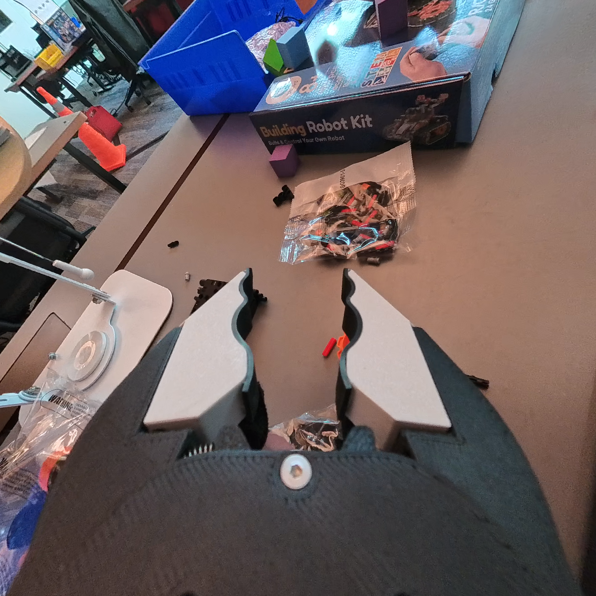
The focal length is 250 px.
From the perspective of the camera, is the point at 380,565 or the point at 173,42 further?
the point at 173,42

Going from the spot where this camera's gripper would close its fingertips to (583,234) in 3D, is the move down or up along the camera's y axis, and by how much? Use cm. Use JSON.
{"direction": "up", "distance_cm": 2.6}

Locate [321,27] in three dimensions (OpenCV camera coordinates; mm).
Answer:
(29, -342, 316)

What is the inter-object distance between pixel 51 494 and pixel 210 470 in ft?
0.106

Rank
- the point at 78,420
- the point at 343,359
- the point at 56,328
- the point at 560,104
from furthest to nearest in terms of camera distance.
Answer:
the point at 56,328 → the point at 78,420 → the point at 560,104 → the point at 343,359

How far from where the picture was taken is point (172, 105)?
9.099 feet

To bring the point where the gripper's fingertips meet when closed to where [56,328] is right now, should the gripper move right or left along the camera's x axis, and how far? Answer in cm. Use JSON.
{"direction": "left", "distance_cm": 37.0}

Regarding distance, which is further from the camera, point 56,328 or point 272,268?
point 56,328

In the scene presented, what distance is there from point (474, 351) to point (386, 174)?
0.577ft

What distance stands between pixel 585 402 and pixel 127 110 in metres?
4.905

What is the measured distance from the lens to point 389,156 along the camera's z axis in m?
0.248

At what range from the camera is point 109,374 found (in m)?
0.287

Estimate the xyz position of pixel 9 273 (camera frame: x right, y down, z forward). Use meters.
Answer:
(-1.132, -0.096, 0.980)

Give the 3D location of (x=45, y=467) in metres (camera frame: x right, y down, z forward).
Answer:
(-0.232, 0.156, 0.230)

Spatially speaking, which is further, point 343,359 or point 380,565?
point 343,359

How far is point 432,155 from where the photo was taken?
0.240 m

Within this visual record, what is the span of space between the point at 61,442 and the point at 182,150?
47.4cm

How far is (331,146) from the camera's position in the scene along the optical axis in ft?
0.942

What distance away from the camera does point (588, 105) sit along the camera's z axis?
199 mm

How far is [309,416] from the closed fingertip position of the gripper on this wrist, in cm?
10.1

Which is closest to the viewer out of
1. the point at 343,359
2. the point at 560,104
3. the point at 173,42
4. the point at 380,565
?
the point at 380,565

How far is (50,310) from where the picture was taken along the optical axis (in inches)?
16.37

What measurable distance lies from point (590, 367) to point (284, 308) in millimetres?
201

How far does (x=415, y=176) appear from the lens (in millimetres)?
238

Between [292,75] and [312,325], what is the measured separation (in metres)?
0.294

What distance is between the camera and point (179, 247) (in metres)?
0.343

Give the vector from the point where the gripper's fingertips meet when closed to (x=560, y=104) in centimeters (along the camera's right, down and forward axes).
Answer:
(21.9, -14.6, 5.7)
